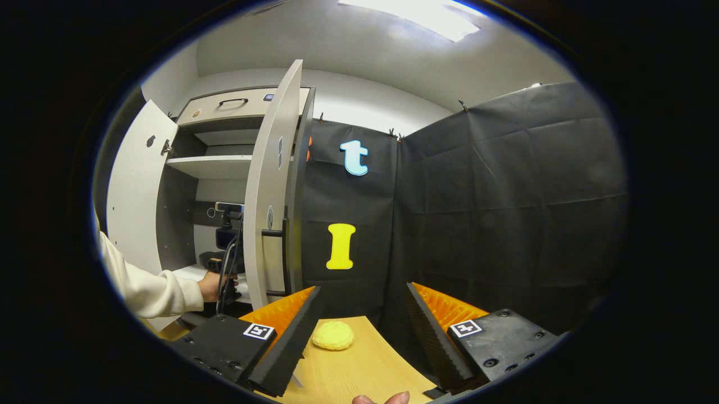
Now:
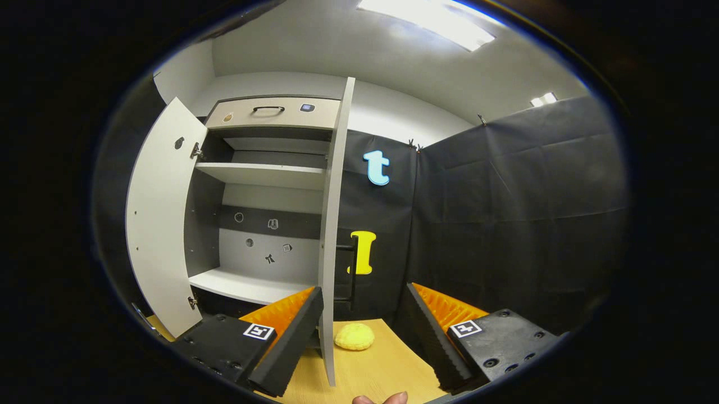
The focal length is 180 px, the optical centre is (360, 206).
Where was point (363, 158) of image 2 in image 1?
[339, 148]
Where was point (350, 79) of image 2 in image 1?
[298, 60]
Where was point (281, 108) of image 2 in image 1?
[244, 99]
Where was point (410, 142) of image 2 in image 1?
[390, 132]
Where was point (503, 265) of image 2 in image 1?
[492, 256]
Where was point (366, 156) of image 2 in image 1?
[343, 146]
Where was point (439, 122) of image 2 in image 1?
[422, 111]
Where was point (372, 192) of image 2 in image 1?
[350, 183]
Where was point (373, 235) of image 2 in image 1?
[352, 228]
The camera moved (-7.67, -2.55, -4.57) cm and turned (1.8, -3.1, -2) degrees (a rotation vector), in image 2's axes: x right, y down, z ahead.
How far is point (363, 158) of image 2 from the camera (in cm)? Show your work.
In image 1: (339, 148)
Lens distortion: too large to triangulate
Depth by eye ≈ 121.8 cm
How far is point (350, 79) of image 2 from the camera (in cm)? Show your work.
In image 1: (298, 60)
Lens distortion: too large to triangulate
Depth by eye ≈ 28.1 cm
